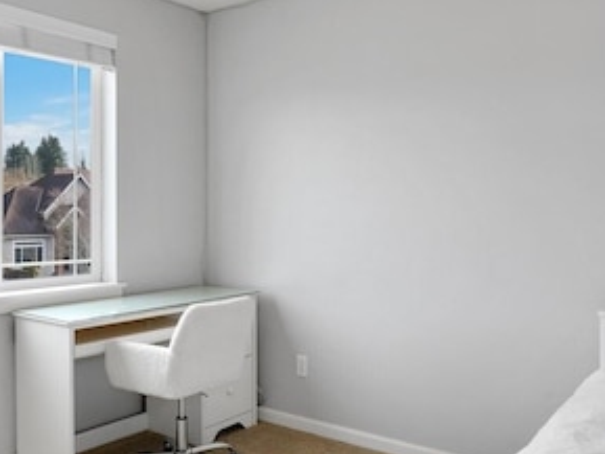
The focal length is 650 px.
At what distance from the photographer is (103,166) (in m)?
3.49

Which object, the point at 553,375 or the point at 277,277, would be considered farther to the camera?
the point at 277,277

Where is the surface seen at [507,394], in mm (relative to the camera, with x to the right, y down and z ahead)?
(894, 738, 3016)

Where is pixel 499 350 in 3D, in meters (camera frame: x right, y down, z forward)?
(0.87, 0.55, 3.03)

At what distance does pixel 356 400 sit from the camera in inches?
136

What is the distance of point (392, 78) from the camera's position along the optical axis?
130 inches

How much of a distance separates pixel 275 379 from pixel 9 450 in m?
1.46

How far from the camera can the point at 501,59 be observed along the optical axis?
2999 mm

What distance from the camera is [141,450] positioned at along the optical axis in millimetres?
3297

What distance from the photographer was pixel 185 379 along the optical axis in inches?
106

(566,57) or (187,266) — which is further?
(187,266)

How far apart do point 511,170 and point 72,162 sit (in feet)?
7.15

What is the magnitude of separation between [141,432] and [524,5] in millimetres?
2888

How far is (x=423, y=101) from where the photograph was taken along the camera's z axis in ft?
10.5

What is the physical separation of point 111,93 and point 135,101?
143mm

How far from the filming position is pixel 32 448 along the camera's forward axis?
2.83 m

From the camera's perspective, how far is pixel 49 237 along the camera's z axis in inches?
128

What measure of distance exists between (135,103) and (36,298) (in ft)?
3.96

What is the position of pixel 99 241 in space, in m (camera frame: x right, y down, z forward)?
(-1.12, 0.08, 3.49)

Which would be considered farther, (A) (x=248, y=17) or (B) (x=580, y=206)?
(A) (x=248, y=17)

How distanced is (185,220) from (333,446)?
153 centimetres
